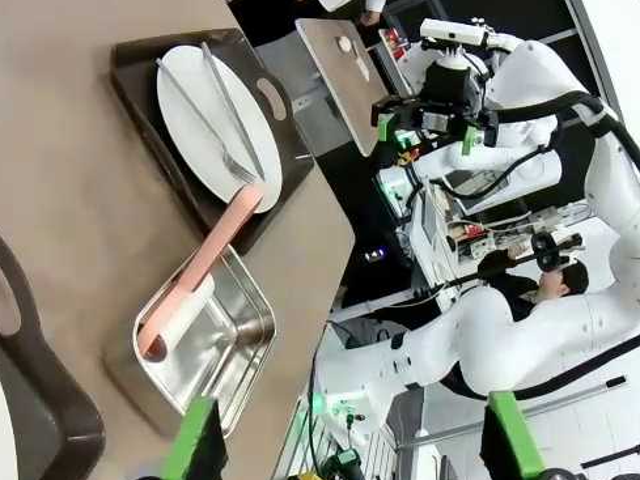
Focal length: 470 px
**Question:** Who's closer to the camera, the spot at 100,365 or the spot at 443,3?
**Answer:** spot at 100,365

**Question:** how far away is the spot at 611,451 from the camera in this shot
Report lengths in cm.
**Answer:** 225.6

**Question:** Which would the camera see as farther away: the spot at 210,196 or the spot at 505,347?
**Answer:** spot at 505,347

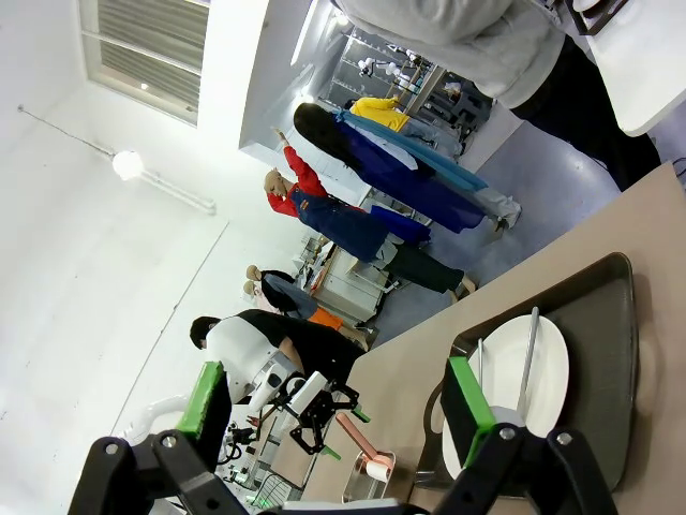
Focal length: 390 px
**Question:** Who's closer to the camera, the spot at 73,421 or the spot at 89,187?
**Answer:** spot at 73,421

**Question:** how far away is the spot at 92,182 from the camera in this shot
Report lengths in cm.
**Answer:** 450.3

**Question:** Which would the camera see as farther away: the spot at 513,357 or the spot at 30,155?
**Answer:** spot at 30,155

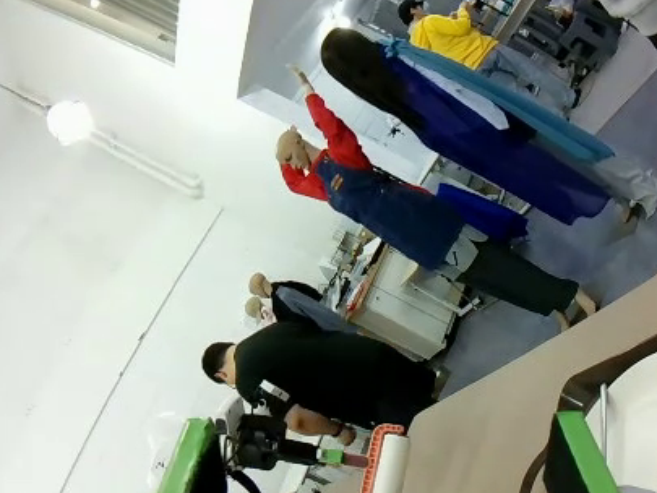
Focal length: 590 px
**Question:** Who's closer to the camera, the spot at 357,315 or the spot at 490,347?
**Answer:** spot at 490,347

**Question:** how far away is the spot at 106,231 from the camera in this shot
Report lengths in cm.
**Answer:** 507.2

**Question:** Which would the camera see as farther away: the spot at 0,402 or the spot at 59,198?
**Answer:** spot at 59,198

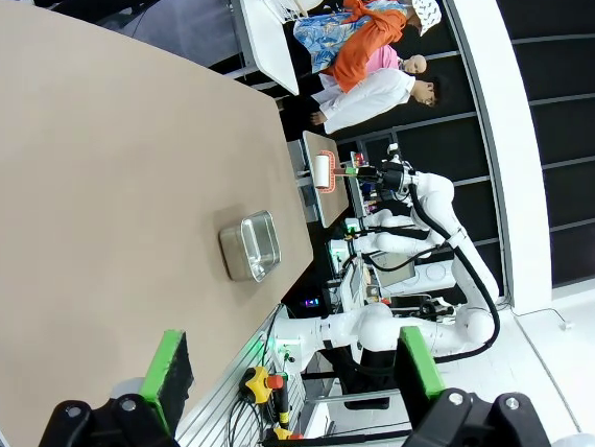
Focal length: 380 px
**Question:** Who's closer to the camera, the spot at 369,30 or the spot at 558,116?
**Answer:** spot at 369,30

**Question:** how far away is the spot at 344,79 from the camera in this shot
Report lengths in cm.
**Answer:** 205.1

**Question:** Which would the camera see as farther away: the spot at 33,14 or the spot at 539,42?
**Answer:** spot at 539,42

